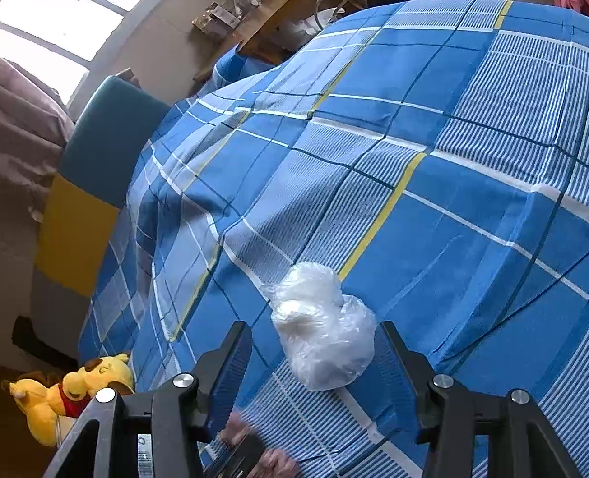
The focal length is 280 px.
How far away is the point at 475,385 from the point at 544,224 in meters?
0.095

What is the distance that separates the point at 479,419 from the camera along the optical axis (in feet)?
0.172

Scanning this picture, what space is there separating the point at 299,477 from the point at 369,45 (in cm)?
44.0

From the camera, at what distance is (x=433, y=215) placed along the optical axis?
0.524 ft

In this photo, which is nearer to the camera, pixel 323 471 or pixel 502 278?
pixel 502 278

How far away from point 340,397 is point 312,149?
0.220 metres

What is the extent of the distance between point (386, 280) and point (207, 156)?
1.148 ft

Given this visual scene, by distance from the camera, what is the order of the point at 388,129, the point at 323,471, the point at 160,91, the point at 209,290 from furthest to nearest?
the point at 160,91 → the point at 209,290 → the point at 388,129 → the point at 323,471

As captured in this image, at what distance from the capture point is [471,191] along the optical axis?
0.478 feet

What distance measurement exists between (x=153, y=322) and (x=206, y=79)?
0.848 metres

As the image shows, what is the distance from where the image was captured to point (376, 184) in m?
0.199

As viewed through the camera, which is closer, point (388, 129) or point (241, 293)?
point (388, 129)

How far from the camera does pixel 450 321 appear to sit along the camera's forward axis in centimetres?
12.9

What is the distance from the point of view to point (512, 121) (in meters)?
0.134

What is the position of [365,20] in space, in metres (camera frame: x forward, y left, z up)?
(0.304, -0.097, 0.325)

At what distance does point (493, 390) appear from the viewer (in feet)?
0.319

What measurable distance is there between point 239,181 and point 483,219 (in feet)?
0.919

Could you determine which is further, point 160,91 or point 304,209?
point 160,91

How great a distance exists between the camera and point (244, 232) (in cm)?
27.6

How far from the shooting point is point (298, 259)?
0.755 feet

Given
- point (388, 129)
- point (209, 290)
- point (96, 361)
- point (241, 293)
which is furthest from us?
point (96, 361)

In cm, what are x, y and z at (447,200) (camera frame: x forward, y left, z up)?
(15.6, -9.7, 2.5)

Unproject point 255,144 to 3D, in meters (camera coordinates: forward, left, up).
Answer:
(0.350, 0.053, 0.125)
